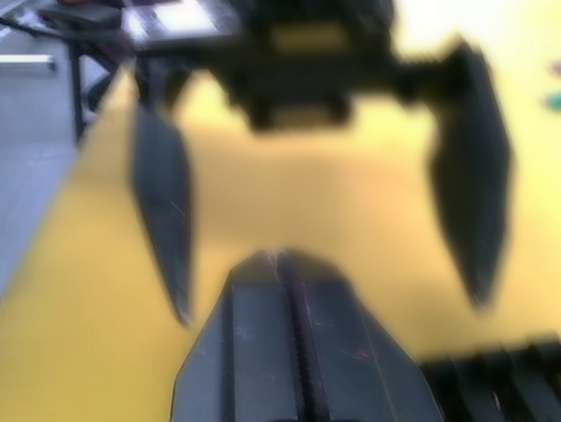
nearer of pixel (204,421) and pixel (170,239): pixel (204,421)
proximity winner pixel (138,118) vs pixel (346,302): pixel (346,302)
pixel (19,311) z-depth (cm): 17.8
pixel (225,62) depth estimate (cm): 14.4
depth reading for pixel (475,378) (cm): 13.1
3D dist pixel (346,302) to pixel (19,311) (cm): 14.9
